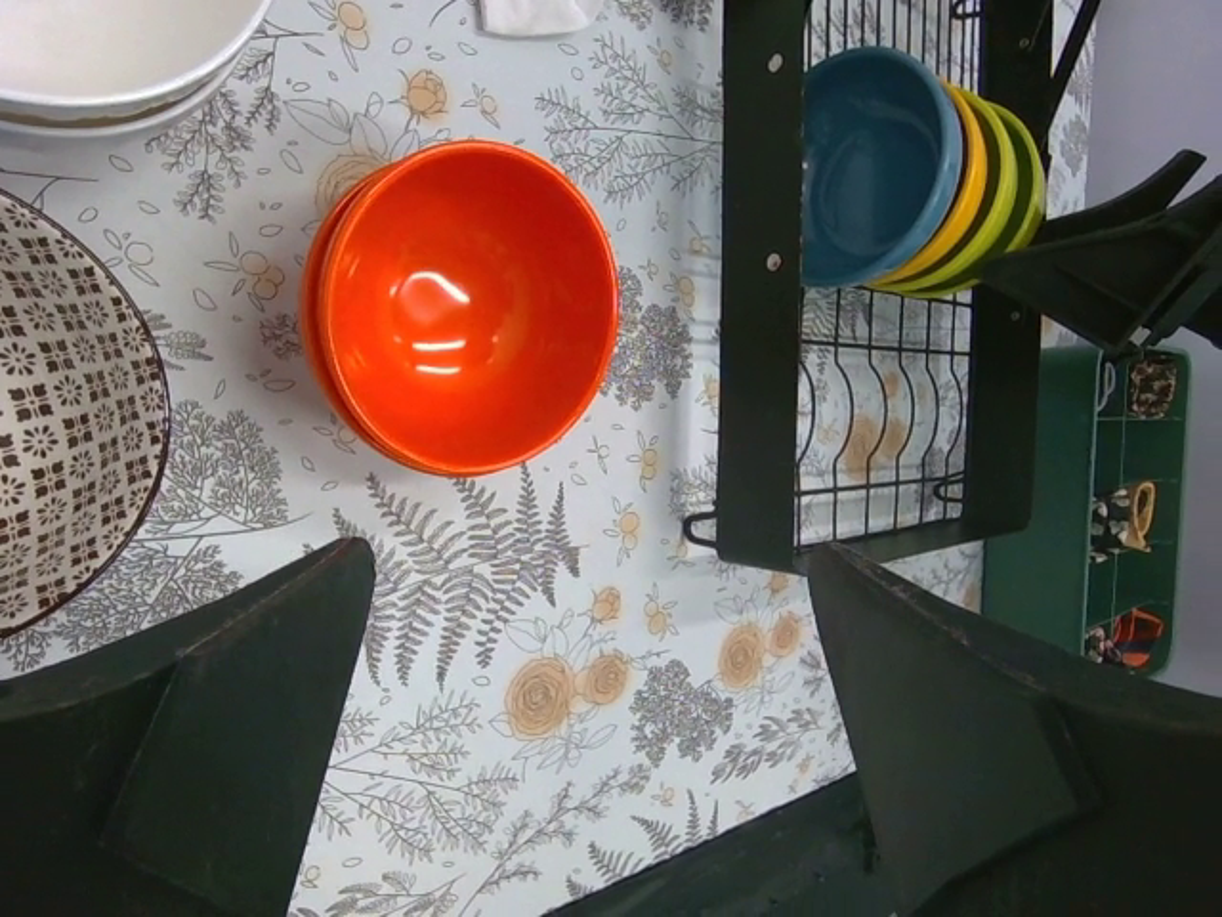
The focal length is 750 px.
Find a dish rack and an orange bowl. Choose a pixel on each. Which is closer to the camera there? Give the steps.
Dish rack: at (875, 428), depth ≈ 52.6 cm
Orange bowl: at (468, 295), depth ≈ 28.3 cm
Comparison: 28.3 < 52.6
Answer: orange bowl
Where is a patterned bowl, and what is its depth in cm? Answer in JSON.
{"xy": [83, 373], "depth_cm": 21.0}
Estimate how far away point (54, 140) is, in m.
0.235
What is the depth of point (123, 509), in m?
0.194
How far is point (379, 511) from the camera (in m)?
0.309
